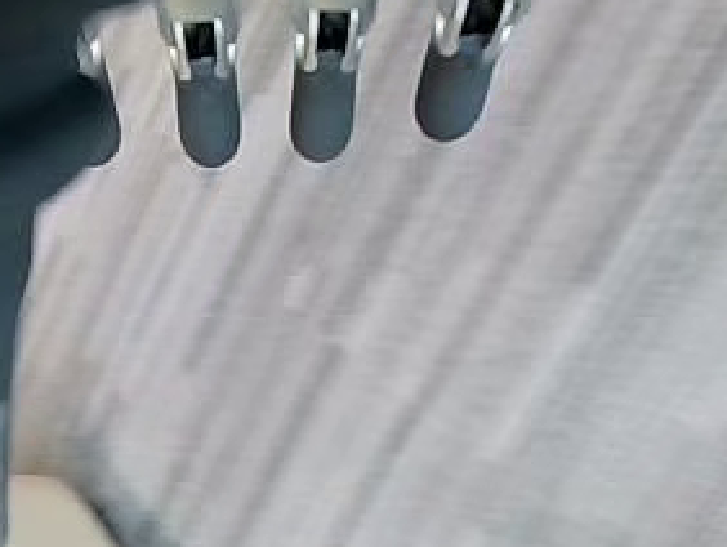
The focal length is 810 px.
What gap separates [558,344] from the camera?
715 millimetres

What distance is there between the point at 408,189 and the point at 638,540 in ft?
1.180

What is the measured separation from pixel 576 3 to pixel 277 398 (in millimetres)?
452

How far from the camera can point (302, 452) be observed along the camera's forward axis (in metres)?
0.828

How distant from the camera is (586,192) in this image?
728 millimetres

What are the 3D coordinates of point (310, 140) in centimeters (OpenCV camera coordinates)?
(-1.2, -2.9, 18.2)

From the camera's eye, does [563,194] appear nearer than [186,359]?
Yes

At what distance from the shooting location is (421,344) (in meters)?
0.782

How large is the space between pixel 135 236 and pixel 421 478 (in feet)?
1.655

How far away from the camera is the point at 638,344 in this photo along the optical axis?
684 mm

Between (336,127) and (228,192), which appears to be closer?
(336,127)

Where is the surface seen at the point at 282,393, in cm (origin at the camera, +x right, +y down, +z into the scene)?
(-8.4, 12.5, 85.5)

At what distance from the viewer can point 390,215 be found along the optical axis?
83.0cm

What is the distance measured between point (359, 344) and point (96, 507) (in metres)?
0.427

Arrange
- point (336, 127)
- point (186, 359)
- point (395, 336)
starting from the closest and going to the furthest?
point (336, 127)
point (395, 336)
point (186, 359)

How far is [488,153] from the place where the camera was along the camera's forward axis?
2.569 ft

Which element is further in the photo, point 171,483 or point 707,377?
point 171,483

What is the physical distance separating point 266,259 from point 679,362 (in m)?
0.414

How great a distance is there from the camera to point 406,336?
793mm

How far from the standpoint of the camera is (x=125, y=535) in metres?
0.937

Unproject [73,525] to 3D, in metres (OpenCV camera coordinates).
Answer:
(-0.337, 0.298, 0.903)

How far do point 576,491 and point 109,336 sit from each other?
0.602 metres

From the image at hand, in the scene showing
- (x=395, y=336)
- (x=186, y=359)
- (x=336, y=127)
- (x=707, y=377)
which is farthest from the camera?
(x=186, y=359)
